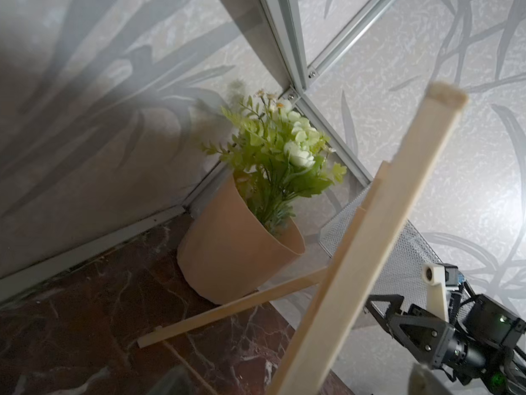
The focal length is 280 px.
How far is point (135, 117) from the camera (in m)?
0.293
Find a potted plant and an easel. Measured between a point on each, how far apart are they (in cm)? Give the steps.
Potted plant: pixel (243, 239), depth ≈ 46.0 cm
Easel: pixel (339, 308), depth ≈ 6.4 cm
Gap across the image ≈ 9.6 cm
Depth gap = 46.0 − 6.4 = 39.6 cm
Straight-line distance = √(gap across the image² + depth gap²) = √(9.6² + 39.6²) = 40.7 cm
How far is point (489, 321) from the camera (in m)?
0.446
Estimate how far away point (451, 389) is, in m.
0.825
